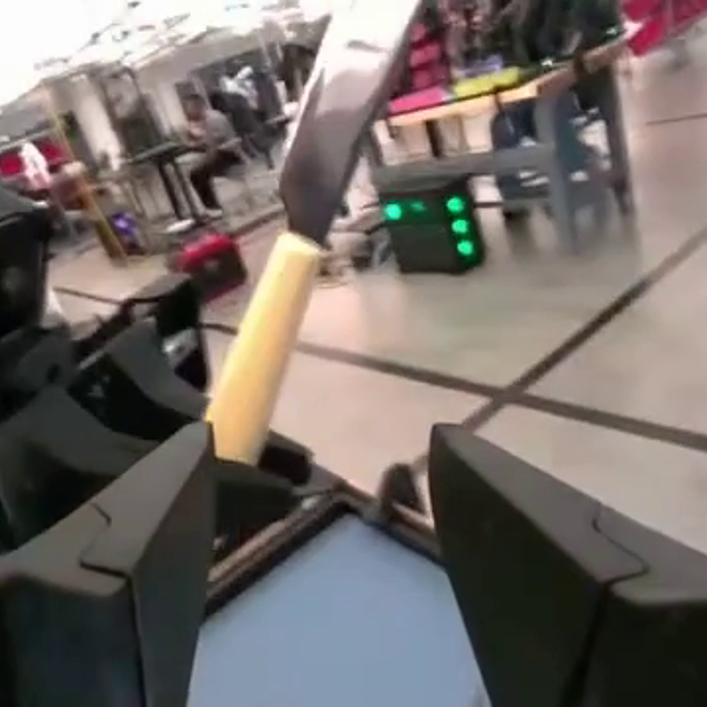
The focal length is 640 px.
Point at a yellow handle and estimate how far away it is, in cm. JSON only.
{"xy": [250, 381], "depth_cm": 17.0}
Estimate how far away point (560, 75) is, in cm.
309.7
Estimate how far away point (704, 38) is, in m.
4.822
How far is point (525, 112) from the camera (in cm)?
354.6
